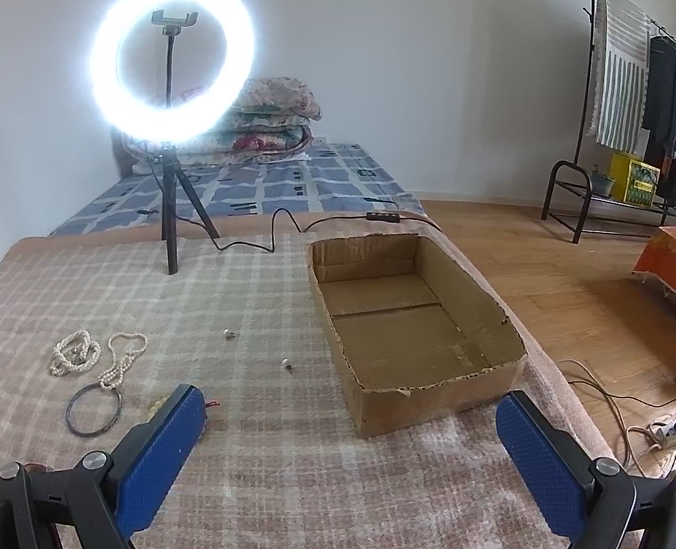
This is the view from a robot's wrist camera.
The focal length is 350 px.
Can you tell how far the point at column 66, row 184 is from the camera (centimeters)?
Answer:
80.5 centimeters, roughly.
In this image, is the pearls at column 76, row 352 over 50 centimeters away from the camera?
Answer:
No.
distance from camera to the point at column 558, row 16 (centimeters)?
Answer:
About 137.2 centimeters.
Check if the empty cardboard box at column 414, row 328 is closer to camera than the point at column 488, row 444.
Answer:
No.
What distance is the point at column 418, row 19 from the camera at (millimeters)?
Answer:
1419 millimeters, roughly.
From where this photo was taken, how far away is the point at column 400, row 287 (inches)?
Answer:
It's 19.0 inches away.
